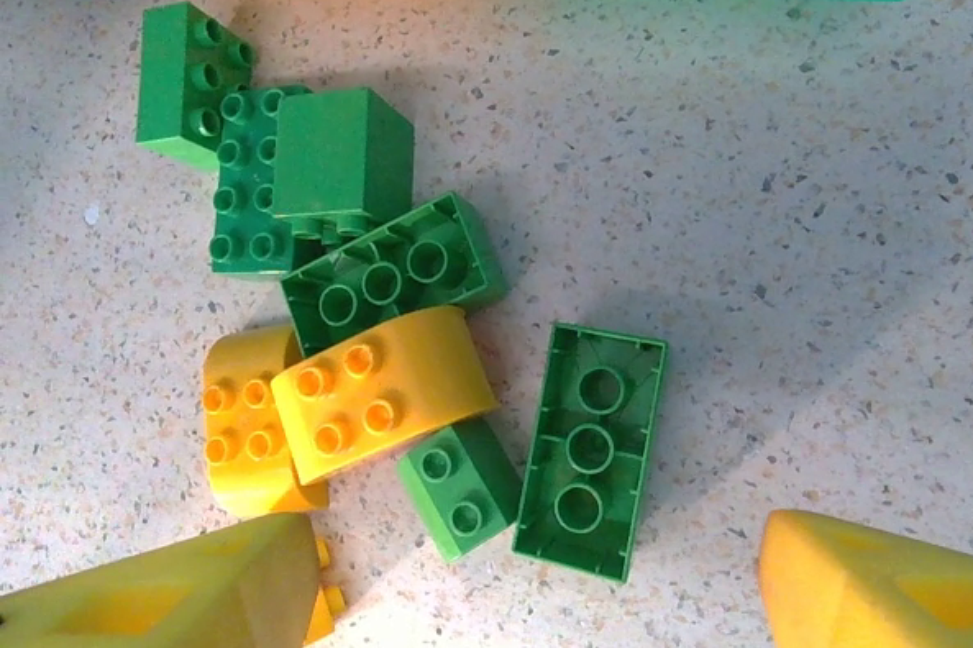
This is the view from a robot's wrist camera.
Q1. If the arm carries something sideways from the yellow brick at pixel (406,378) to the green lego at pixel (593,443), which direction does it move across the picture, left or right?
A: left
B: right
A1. B

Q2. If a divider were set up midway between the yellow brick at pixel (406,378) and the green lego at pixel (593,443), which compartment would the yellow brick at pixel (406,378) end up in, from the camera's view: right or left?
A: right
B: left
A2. B

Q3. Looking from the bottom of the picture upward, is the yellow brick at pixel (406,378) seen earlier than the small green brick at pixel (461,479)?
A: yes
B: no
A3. B

